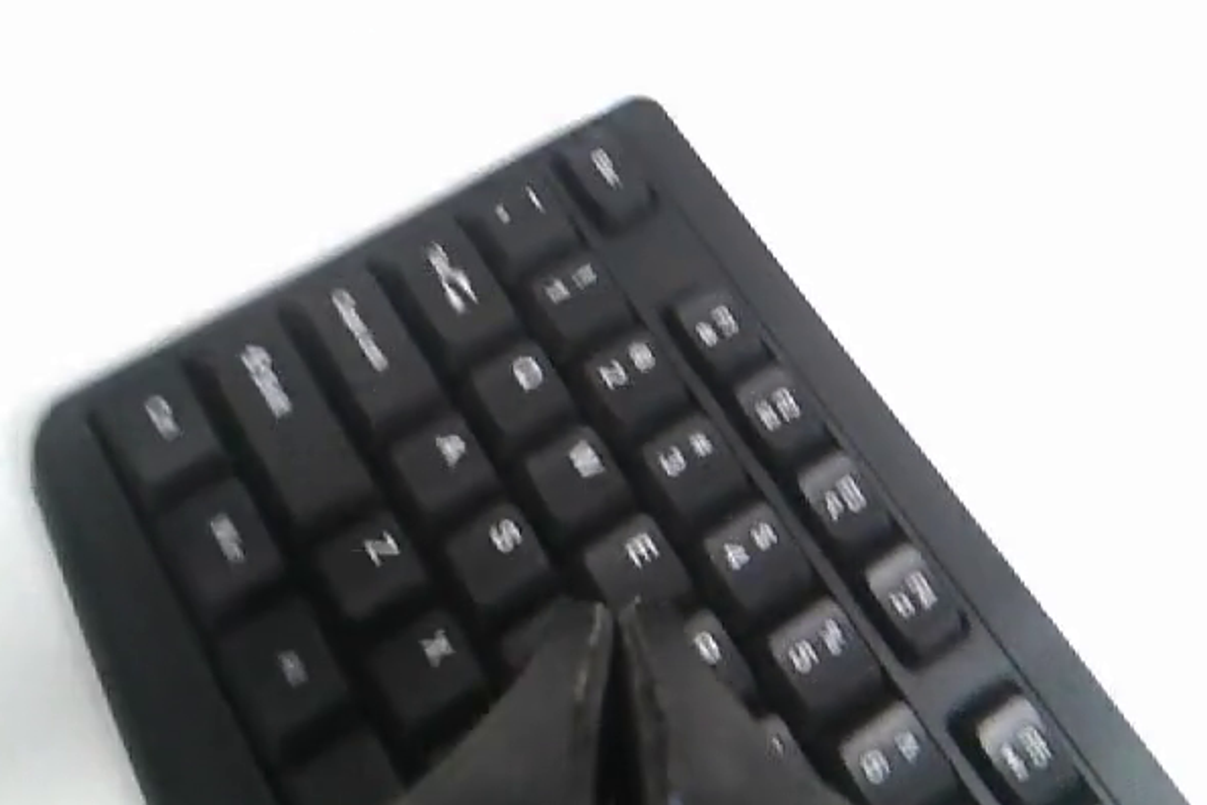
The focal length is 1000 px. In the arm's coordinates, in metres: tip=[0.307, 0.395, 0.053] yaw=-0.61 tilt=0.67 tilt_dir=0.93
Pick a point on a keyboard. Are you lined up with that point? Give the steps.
Keyboard: pixel (550, 390)
Spot straight below the gripper: (590, 738)
Error right in the image ≈ -0.010 m
Error up in the image ≈ 0.060 m
Image right, in the arm's axes = (cos(yaw), sin(yaw)) = (cos(-0.61), sin(-0.61)) = (0.820, -0.573)
Image up, in the arm's axes = (-sin(yaw), cos(yaw)) = (0.573, 0.820)
Move = error right · image right + error up · image up = -0.010 · (0.820, -0.573) + 0.060 · (0.573, 0.820) = (0.026, 0.055) m
Target = tip + move = (0.307, 0.395) + (0.026, 0.055) = (0.333, 0.450) m
Length of the move = √(0.026² + 0.055²) = 0.061 m
Lined up (within 0.02 m)? 0.061 ≥ 0.02, so no
